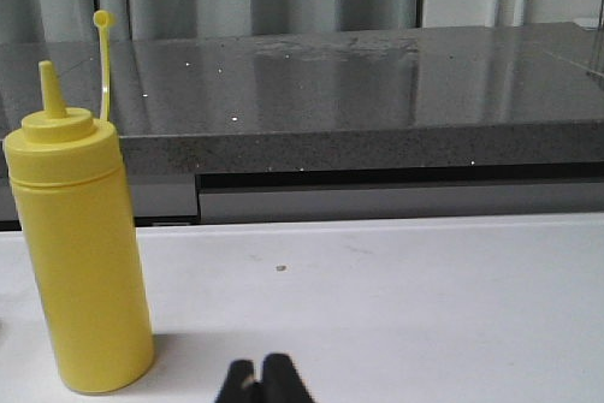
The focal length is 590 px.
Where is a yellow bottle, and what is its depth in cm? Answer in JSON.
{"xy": [64, 156], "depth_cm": 29.9}
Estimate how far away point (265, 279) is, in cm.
48.1
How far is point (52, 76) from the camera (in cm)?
30.8
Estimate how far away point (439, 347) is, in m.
0.394
